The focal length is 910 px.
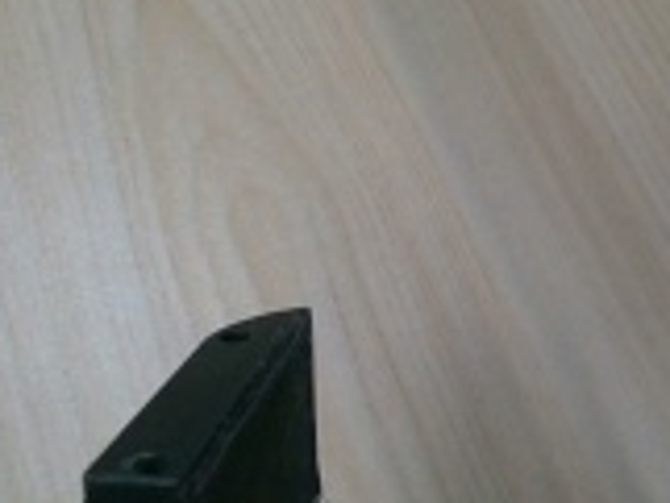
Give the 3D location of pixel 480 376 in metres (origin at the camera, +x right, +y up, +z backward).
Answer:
(0.025, -0.022, -0.154)

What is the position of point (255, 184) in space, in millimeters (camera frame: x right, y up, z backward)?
(-14, 12, -174)

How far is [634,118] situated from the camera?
16.6 centimetres

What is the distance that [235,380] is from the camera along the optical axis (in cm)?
8.5

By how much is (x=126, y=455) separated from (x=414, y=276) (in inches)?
3.75

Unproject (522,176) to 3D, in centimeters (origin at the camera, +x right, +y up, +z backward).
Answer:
(3.5, 1.4, -16.6)

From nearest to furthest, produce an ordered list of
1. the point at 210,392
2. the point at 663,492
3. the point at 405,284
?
1. the point at 210,392
2. the point at 663,492
3. the point at 405,284

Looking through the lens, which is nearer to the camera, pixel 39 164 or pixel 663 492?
pixel 663 492

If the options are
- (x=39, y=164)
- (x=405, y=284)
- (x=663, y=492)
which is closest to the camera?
(x=663, y=492)

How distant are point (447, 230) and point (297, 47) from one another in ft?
0.160

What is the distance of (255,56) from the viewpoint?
0.184m

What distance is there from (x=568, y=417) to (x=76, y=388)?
3.36 inches

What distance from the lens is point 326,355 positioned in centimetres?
16.0

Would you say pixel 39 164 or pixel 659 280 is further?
pixel 39 164

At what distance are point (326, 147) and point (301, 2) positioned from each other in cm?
3.3

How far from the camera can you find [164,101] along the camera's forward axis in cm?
18.4

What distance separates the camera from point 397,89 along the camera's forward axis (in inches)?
6.95

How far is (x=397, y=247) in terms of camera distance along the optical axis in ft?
0.542

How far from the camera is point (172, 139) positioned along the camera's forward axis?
0.180 meters

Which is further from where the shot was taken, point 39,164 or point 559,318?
point 39,164

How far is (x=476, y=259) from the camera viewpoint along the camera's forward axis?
16.2 cm

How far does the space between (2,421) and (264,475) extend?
97mm
